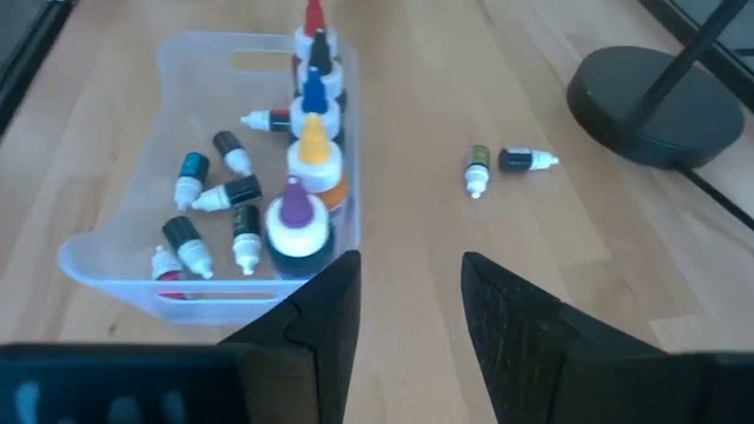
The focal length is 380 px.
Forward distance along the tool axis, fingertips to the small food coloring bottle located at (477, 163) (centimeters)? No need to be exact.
21 centimeters

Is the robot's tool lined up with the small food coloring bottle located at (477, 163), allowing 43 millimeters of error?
no

